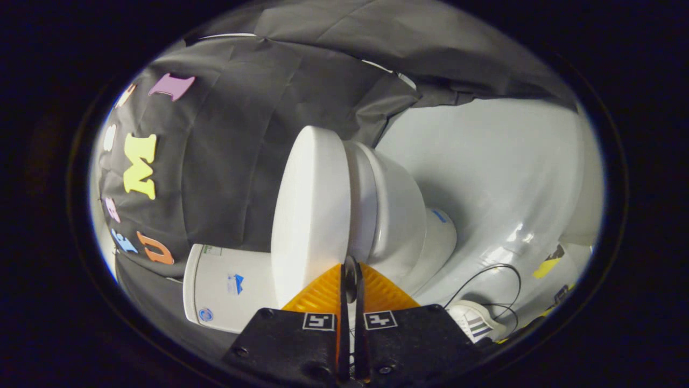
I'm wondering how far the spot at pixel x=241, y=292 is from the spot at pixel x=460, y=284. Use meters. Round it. 0.64 meters
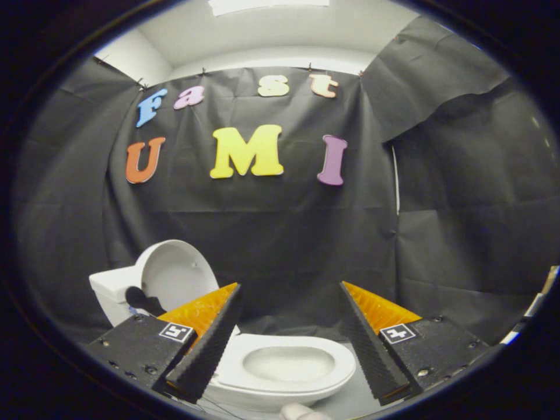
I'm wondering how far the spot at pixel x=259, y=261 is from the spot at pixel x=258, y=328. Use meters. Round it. 0.58 meters
